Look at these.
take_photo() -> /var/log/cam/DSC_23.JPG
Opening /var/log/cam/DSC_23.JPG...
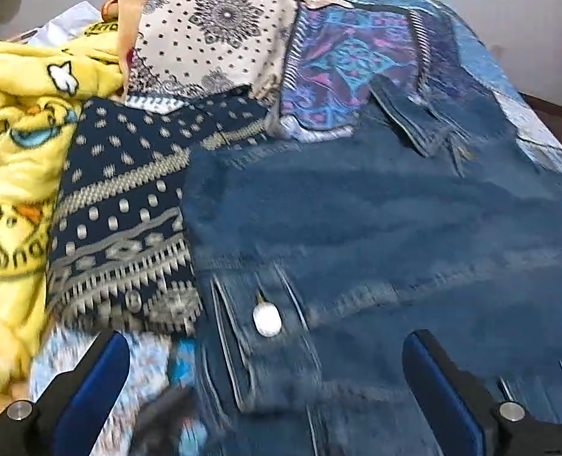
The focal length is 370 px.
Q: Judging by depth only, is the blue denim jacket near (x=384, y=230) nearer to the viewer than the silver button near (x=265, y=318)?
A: no
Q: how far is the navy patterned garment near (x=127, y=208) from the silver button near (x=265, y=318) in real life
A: I get 0.146 metres.
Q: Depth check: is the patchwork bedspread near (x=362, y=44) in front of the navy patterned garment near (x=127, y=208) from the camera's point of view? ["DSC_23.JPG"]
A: no
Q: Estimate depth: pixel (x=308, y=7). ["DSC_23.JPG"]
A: Depth: 0.499 metres.
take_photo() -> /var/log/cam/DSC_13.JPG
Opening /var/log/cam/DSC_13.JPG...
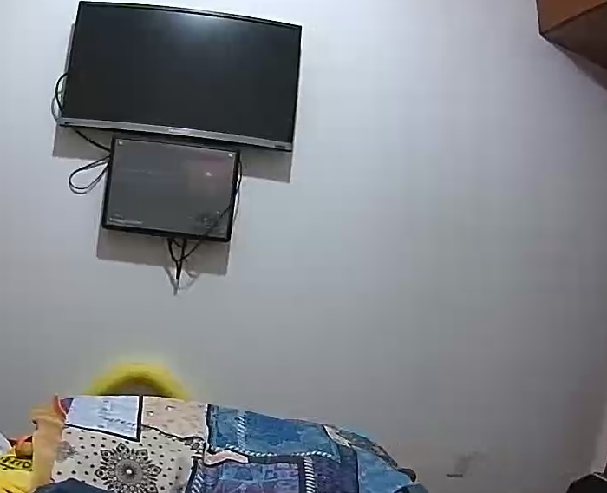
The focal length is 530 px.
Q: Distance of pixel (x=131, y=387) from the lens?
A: The depth is 1.571 metres.
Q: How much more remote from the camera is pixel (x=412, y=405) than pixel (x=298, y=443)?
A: Roughly 0.919 metres.
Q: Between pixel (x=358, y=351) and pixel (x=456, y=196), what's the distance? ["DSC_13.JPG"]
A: It comes to 0.658 metres.
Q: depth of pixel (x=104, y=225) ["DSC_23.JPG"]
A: Estimated at 0.263 metres.
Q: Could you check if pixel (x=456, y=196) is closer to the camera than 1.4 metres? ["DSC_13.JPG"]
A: no
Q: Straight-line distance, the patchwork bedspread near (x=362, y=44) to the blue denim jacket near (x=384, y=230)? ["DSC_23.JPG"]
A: Around 0.332 metres, point to point.
